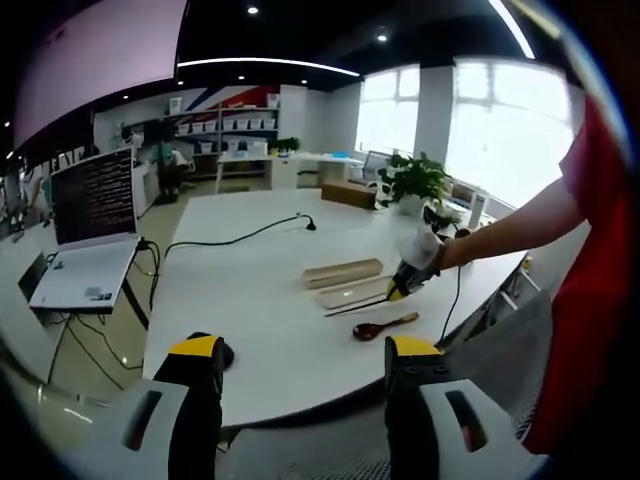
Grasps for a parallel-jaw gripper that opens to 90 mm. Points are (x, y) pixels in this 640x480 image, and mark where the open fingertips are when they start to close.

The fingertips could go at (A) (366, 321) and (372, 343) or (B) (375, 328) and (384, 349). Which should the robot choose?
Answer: A

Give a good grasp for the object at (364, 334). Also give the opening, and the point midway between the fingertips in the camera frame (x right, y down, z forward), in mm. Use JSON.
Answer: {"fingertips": [[367, 322], [375, 342]], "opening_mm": 57, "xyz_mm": [123, 188, 402]}

